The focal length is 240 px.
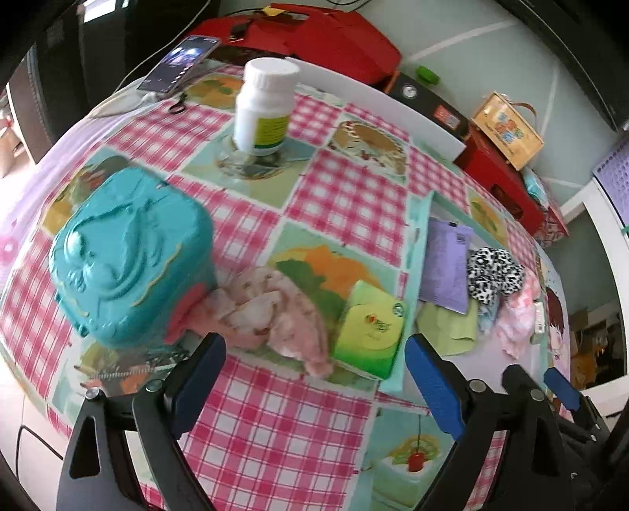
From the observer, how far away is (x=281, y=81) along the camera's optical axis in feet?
0.514

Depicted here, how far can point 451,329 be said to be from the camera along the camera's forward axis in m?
0.202

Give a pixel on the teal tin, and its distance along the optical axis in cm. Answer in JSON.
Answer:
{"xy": [130, 256], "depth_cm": 7.6}

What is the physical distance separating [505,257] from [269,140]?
28.2 cm

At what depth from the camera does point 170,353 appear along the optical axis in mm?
140

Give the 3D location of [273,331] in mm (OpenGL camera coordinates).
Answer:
(-23, -36, -136)

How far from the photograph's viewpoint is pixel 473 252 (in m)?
0.237

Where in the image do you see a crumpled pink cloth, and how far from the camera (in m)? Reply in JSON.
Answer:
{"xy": [271, 311], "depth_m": 0.136}

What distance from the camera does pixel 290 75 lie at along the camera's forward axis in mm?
156

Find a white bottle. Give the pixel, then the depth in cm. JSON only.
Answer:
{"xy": [265, 106], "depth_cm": 17.8}

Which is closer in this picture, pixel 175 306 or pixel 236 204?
pixel 175 306

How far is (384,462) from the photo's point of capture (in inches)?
5.62

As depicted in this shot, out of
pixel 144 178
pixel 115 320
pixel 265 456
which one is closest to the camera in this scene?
pixel 115 320

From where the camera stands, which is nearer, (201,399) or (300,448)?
(201,399)

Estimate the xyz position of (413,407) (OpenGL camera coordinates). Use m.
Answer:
(0.085, -0.116, -0.170)

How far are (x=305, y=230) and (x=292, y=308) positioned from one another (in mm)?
90

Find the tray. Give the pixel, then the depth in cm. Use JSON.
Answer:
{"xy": [417, 275], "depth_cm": 19.2}

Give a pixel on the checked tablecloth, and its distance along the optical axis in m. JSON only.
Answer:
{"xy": [275, 425], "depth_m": 0.140}

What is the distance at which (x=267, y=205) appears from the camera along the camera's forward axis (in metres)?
0.210

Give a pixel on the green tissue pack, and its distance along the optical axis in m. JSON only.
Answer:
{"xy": [372, 334], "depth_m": 0.161}

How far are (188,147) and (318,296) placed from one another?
0.686 feet

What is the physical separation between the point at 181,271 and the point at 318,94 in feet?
1.250

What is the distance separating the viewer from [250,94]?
0.552ft
